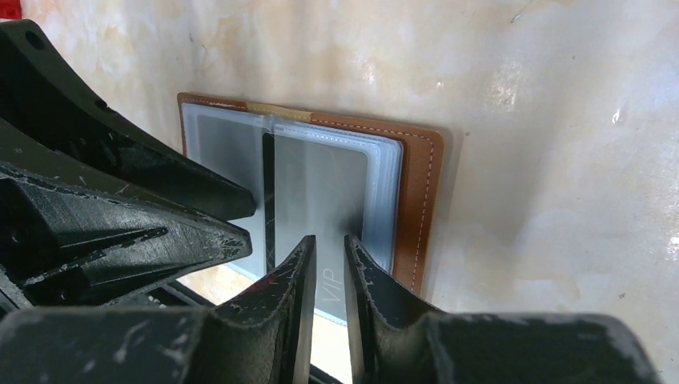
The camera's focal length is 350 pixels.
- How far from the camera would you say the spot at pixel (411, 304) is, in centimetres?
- The spot at pixel (411, 304) sits about 8 cm away.
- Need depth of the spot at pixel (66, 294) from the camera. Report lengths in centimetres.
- About 14 cm from the camera.
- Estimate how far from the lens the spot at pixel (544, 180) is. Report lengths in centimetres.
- Somewhere near 11 cm.
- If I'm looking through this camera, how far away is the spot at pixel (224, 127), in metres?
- The camera is 0.18 m from the spot at pixel (224, 127).
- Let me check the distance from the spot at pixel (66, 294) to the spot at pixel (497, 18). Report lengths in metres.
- Estimated: 0.19 m.
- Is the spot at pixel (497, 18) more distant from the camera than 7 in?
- no
